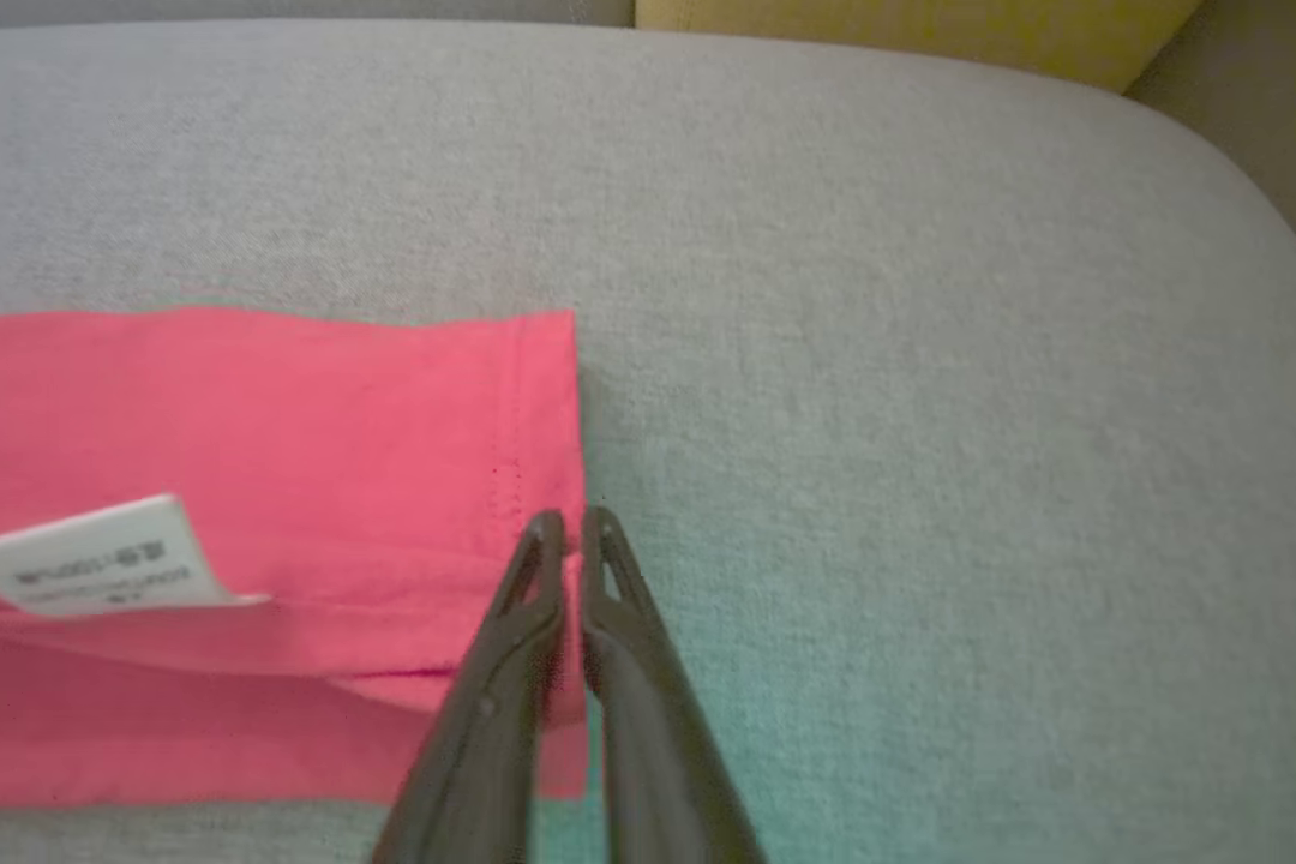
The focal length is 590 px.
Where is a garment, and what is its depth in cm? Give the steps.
Pixel: (358, 445)
Opposite edges: (184, 310), (192, 799)
Size in pixels = √((192 - 184)² + (799 - 310)²) = 489 px
Actual size ≈ 12.3 cm
Distance = focal length · actual size / size in pixels = 590 · 12.3 / 489 = 14.8 cm
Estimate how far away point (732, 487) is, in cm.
15.3
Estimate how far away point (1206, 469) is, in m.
0.161
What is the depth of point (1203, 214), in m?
0.215
